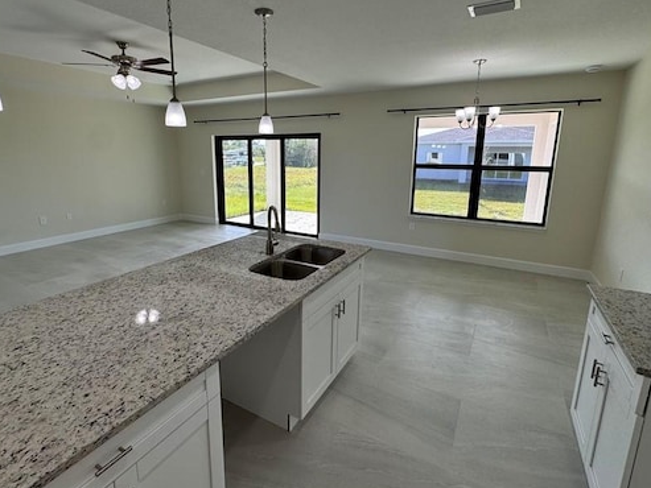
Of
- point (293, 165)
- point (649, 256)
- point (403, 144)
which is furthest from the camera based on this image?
point (293, 165)

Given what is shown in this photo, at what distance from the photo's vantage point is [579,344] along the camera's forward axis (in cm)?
304

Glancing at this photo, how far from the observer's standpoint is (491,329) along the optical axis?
324 centimetres

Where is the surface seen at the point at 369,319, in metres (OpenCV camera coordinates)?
(0.41, 0.73, 3.33)

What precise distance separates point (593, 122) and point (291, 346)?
455cm

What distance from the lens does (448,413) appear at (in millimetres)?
2231

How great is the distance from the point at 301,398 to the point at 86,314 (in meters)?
1.19

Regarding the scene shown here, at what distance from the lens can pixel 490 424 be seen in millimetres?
2164

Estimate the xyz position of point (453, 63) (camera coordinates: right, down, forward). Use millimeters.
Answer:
(1391, -1990, 3549)

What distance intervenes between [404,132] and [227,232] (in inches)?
150

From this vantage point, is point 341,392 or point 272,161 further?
point 272,161

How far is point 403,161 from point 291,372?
4.06 m

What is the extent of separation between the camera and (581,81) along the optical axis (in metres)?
4.00

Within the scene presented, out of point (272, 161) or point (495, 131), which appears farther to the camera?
point (272, 161)

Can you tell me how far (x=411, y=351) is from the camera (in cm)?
286

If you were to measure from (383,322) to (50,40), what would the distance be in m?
4.68

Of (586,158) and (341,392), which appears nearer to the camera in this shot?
(341,392)

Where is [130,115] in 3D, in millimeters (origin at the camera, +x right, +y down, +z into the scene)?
(-3889, -2564, 6076)

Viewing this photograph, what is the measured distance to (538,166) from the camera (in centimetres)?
447

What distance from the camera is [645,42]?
9.49 feet

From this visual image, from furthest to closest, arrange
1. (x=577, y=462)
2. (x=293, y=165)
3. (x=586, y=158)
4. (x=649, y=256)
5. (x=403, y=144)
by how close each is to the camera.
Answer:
(x=293, y=165) → (x=403, y=144) → (x=586, y=158) → (x=649, y=256) → (x=577, y=462)

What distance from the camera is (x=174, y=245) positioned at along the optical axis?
549cm

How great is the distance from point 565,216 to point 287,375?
4298mm
